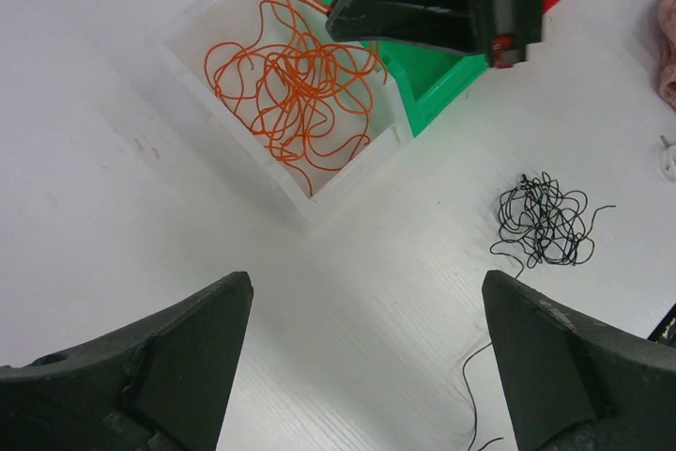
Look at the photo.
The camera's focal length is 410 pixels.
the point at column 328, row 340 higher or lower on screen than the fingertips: lower
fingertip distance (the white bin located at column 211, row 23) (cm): 26.9
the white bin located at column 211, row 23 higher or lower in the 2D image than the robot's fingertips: higher
